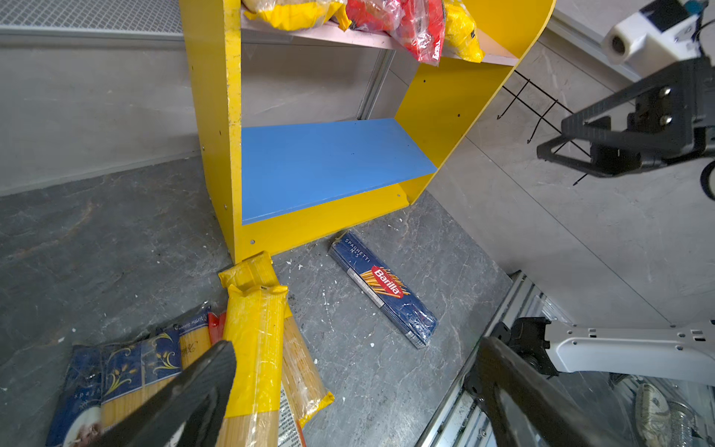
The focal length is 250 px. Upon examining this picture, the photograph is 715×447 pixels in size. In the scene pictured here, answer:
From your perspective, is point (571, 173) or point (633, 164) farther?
point (571, 173)

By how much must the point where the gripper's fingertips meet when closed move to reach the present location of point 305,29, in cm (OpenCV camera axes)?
(-4.4, -19.7, 12.0)

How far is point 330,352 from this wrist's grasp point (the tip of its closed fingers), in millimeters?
404

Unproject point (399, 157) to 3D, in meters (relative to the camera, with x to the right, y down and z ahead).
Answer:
(0.106, -0.128, 0.622)

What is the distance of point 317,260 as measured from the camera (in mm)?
544

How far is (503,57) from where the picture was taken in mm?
428

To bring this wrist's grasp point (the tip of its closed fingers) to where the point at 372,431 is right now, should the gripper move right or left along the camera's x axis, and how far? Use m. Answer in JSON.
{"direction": "right", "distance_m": 0.026}

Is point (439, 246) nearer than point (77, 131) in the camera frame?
No

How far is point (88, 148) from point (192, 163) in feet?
0.544

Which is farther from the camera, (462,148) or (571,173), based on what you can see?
(462,148)

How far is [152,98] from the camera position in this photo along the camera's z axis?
18.99 inches

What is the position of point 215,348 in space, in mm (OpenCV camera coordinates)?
(-48, 43, 85)

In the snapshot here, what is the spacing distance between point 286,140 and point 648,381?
1025 mm

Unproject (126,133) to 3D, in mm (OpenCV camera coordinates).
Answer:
(-456, -145, 493)

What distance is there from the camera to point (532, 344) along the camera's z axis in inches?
17.42

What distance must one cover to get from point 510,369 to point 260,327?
14.33 inches

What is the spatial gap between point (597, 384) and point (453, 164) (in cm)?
63.2

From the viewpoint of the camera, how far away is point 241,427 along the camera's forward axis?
303 millimetres

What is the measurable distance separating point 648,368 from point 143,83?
2.989 feet

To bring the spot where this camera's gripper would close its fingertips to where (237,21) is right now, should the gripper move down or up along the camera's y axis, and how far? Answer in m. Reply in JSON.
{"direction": "up", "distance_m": 0.187}

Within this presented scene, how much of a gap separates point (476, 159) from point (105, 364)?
2.820ft

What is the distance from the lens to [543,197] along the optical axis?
0.652 m

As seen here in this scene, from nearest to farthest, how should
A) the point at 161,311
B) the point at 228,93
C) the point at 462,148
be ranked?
1. the point at 228,93
2. the point at 161,311
3. the point at 462,148

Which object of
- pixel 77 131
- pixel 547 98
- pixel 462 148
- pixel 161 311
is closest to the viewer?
pixel 161 311

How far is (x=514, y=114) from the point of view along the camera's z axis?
2.082 feet

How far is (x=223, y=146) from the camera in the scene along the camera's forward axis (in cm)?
29.4

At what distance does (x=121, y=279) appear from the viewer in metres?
0.403
